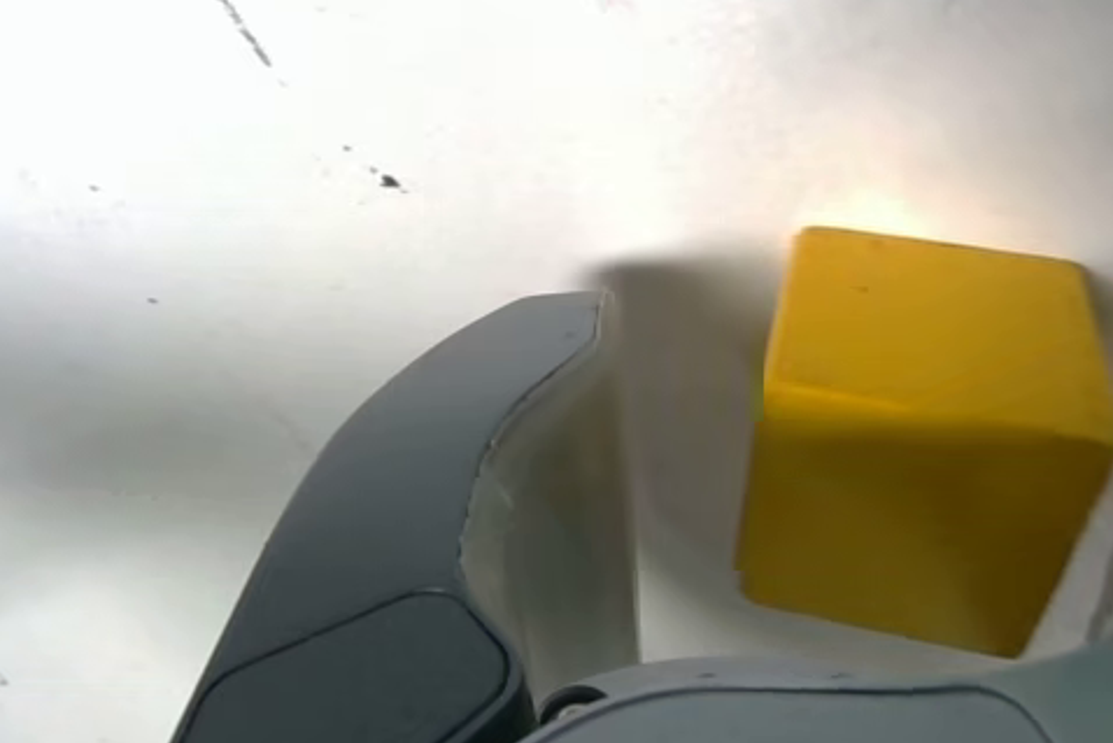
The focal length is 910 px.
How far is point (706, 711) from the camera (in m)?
0.060
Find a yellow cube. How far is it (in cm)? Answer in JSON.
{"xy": [930, 434], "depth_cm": 10.5}
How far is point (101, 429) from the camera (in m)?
0.217
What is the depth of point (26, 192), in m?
0.175
